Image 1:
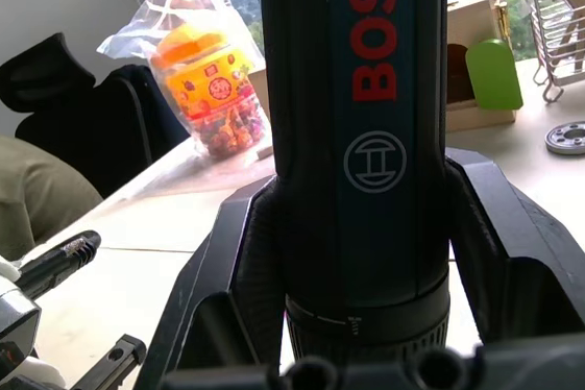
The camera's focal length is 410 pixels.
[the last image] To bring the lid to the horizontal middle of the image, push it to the right.
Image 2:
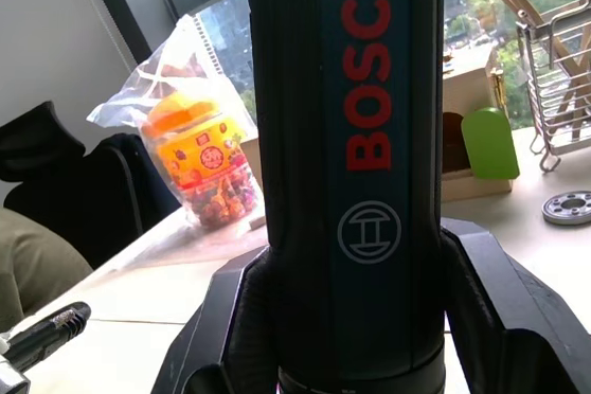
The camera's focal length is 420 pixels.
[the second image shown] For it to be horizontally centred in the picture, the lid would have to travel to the right.
